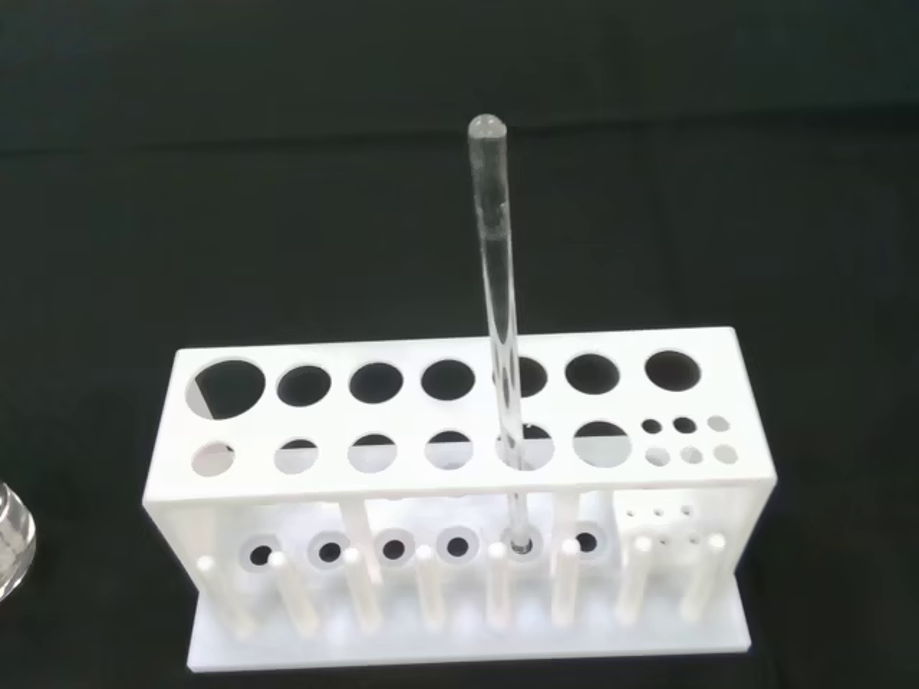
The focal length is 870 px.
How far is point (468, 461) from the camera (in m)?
0.322
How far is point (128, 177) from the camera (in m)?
0.560
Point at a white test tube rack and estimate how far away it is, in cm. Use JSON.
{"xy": [330, 551], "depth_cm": 39.6}
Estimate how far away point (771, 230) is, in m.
0.509
